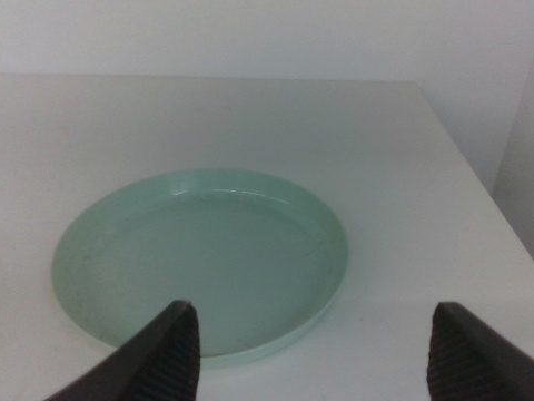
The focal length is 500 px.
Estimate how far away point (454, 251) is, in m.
0.355
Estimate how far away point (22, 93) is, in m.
0.568
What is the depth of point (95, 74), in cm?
60.9
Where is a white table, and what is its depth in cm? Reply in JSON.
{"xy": [214, 117], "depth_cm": 53.1}
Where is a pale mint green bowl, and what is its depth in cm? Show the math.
Location: (200, 258)
Edges: (52, 263), (347, 263)
Span in the image = 347 - 52 = 295 px
Actual span ≈ 18.8 cm
Depth = focal length · actual span / span in the image = 500 · 18.8 / 295 = 31.9 cm
